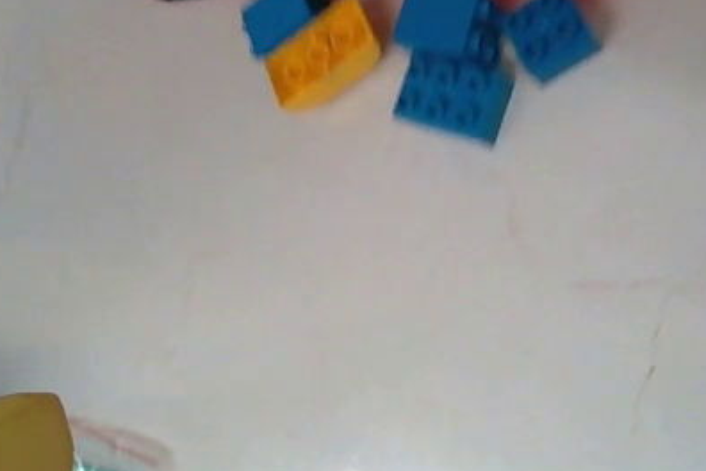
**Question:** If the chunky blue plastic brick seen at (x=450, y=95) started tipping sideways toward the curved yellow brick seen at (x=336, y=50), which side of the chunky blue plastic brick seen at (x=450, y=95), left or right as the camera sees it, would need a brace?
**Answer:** left

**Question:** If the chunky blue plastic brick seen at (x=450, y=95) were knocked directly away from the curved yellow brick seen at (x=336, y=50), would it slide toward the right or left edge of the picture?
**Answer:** right

